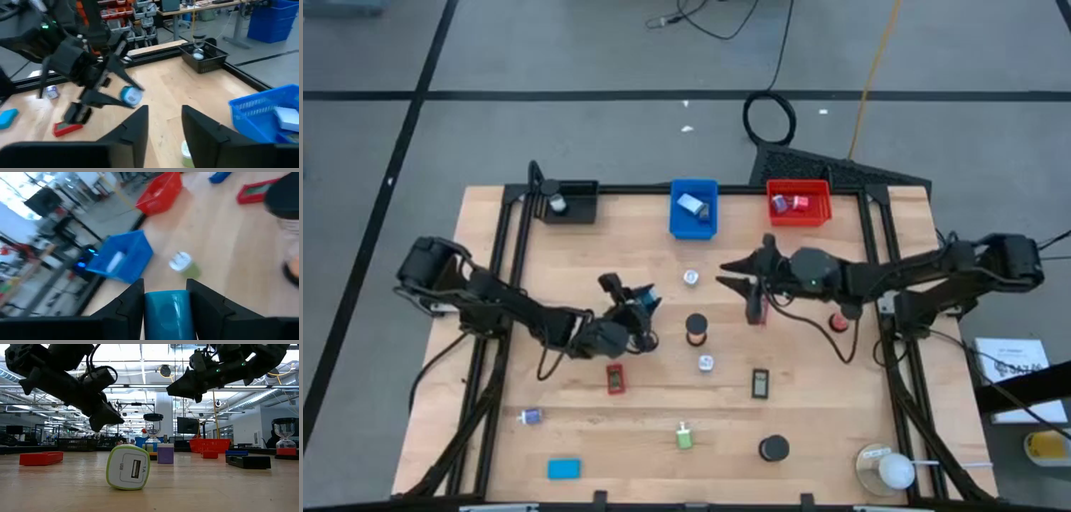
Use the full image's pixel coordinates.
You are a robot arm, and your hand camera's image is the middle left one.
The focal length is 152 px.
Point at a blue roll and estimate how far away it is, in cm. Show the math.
Location: (168, 311)
Opposite edges: (144, 317), (191, 314)
Size in the image = sqrt((191 - 144)^2 + (317 - 314)^2) = 47 px
True size: about 2.6 cm
Depth = focal length * true size / size in the image = 152 * 2.6 / 47 = 8.4 cm
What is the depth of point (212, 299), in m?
0.074
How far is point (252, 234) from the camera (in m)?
0.213
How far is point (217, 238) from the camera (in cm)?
24.8
